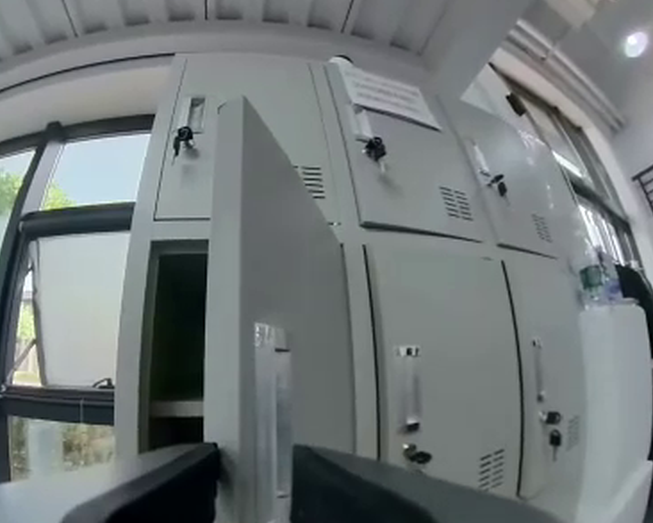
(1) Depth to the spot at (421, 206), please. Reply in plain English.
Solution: Estimated at 46.1 centimetres.
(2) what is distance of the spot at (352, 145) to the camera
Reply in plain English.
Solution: Close to 46.5 centimetres.
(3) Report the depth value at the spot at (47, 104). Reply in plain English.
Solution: Somewhere near 90.4 centimetres.
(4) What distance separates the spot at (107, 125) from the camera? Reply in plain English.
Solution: The spot at (107, 125) sits about 116.9 centimetres away.
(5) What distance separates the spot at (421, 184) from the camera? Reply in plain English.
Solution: I'd say 48.3 centimetres.
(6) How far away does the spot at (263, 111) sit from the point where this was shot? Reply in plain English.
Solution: That's 44.9 centimetres.
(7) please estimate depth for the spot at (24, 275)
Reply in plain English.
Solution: Estimated at 74.6 centimetres.
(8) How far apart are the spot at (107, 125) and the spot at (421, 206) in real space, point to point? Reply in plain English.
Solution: Best guess: 167.5 centimetres.
